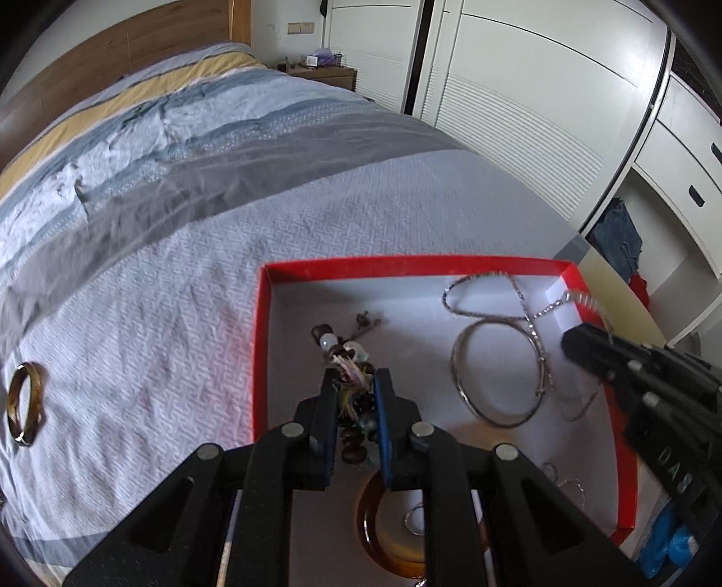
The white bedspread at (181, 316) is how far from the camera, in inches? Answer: 5.7
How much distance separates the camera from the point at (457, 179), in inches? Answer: 10.1
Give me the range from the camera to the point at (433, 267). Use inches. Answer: 5.7
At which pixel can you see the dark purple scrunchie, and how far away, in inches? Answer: can't see any dark purple scrunchie
